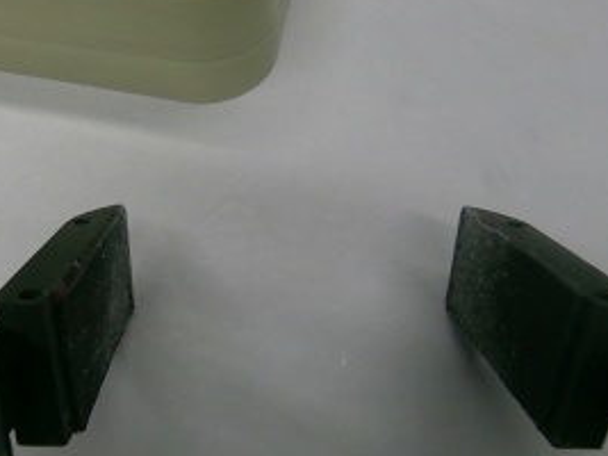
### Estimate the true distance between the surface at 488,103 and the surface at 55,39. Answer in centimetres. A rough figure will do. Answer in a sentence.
As the crow flies, the surface at 488,103 to the surface at 55,39 is 12 centimetres.

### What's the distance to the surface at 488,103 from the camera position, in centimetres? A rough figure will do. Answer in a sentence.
The surface at 488,103 appears at a camera distance of 14 centimetres.

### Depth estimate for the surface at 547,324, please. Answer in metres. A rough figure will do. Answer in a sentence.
Relative to the camera, the surface at 547,324 sits at a depth of 0.07 metres.

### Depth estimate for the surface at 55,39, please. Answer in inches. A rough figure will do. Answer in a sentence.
Seen from the camera, the surface at 55,39 lies at a depth of 5 inches.

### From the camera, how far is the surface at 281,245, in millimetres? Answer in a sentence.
Along the camera's viewing axis, the surface at 281,245 is 114 millimetres out.

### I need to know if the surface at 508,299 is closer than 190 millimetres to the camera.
Yes

